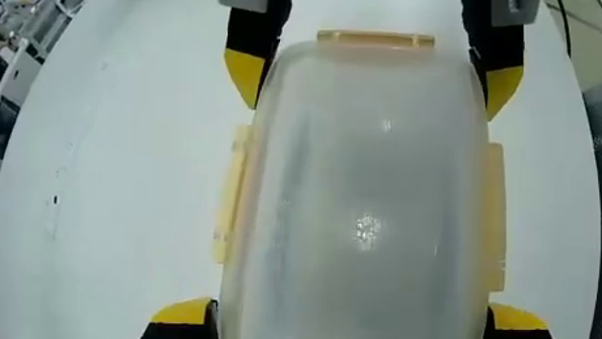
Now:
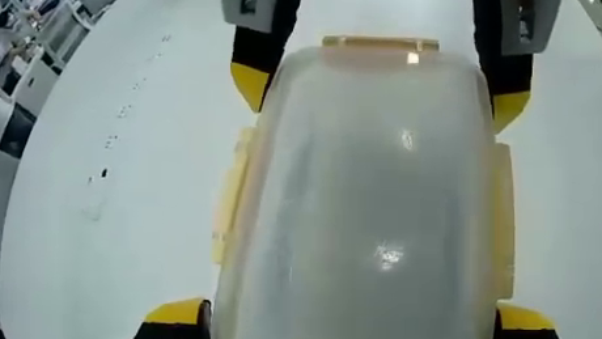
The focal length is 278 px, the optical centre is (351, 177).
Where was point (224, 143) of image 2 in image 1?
[125, 189]
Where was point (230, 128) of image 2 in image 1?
[130, 175]
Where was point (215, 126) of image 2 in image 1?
[121, 171]
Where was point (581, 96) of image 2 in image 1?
[502, 136]
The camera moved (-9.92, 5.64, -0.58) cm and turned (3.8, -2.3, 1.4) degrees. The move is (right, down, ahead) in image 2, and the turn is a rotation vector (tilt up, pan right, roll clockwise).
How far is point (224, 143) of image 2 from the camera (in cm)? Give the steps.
Match in image 1: (125, 189)
Lens distortion: too large to triangulate
Estimated depth ≈ 20.8 cm
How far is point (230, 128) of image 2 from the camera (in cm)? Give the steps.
Match in image 1: (130, 175)
Lens distortion: too large to triangulate
Estimated depth ≈ 21.2 cm
